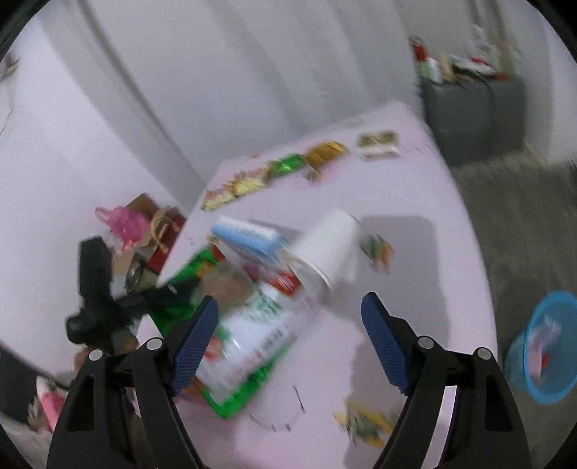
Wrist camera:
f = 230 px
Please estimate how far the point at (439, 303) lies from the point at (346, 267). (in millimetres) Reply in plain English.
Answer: Measured point to point, the point at (439, 303) and the point at (346, 267) are 117 millimetres apart.
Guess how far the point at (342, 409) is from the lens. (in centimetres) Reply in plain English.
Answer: Seen from the camera, the point at (342, 409) lies at a depth of 15.9 centimetres.
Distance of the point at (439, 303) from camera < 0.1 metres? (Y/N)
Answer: N
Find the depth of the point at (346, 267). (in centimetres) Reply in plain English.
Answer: The point at (346, 267) has a depth from the camera of 26.2 centimetres.
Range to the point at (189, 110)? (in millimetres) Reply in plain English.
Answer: The point at (189, 110) has a depth from the camera of 886 millimetres.
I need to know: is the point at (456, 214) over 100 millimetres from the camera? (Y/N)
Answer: Y
